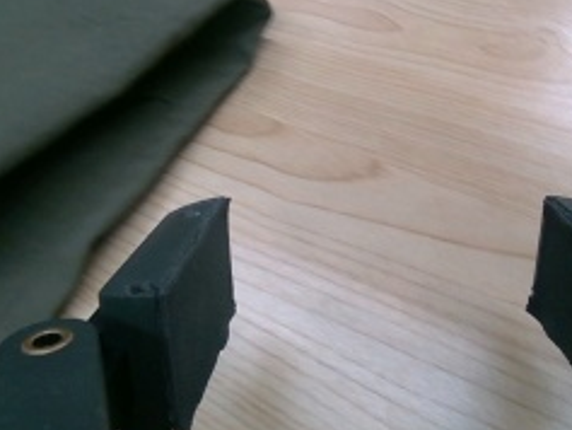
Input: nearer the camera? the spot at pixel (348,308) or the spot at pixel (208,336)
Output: The spot at pixel (208,336).
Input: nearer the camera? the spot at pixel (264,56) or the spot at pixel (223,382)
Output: The spot at pixel (223,382).
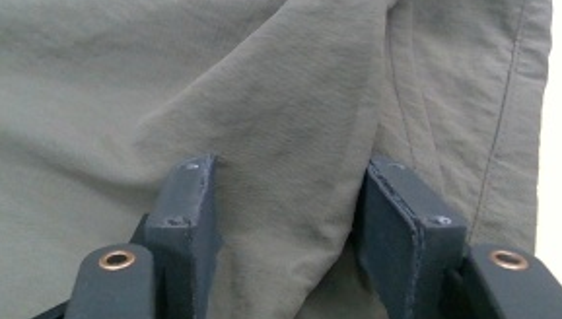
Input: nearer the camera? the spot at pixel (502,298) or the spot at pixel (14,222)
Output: The spot at pixel (502,298).
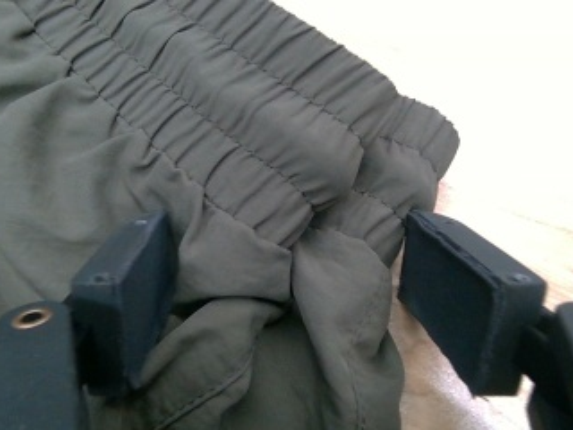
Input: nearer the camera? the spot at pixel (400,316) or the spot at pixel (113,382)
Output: The spot at pixel (113,382).
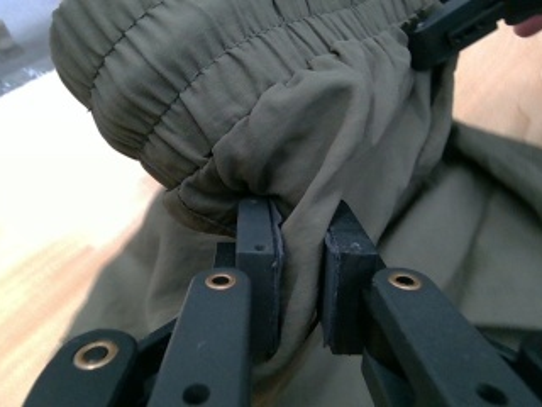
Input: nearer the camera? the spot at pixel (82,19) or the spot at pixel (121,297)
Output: The spot at pixel (82,19).
